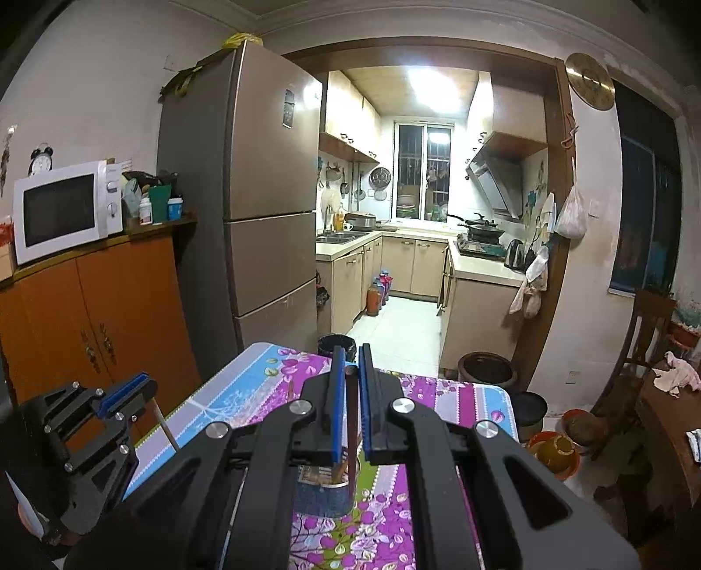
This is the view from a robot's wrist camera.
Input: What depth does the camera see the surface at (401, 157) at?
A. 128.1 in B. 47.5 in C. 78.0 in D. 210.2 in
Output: A
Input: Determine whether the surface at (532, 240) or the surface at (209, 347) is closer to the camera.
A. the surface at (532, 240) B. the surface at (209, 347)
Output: B
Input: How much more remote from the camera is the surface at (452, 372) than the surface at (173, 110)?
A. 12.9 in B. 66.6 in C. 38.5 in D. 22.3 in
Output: C
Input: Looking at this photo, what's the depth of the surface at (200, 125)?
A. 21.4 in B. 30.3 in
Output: B
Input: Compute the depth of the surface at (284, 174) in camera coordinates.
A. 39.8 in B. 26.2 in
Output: A
